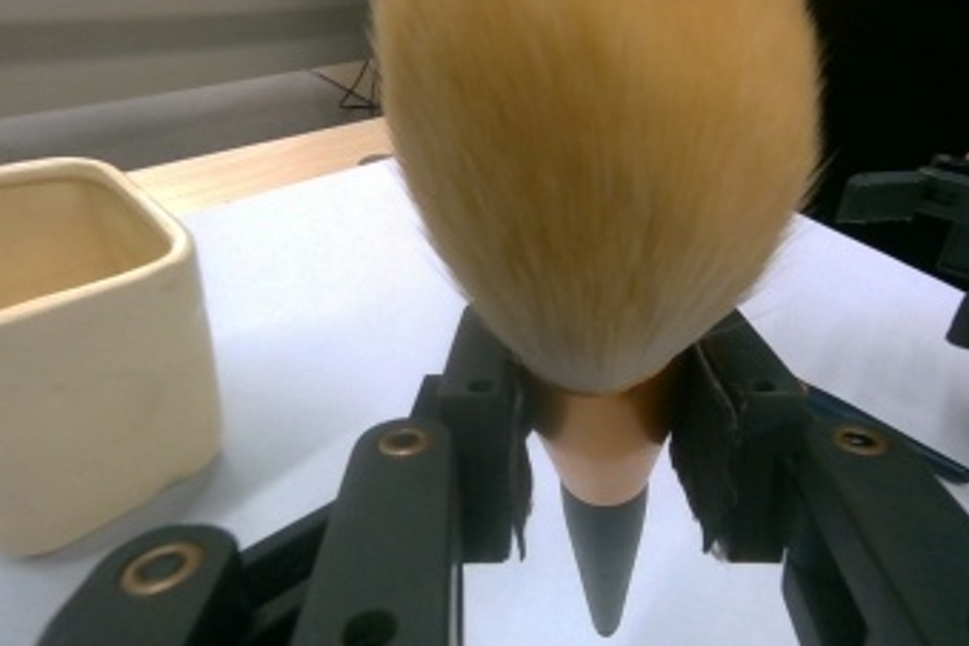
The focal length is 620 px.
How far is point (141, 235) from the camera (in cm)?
22.4
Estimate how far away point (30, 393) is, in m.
0.177
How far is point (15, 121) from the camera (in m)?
1.290
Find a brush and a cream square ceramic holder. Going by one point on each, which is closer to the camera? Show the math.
Brush: at (601, 90), depth ≈ 5.1 cm
Cream square ceramic holder: at (75, 421), depth ≈ 19.4 cm
Depths: 5.1 < 19.4
Closer to the camera: brush
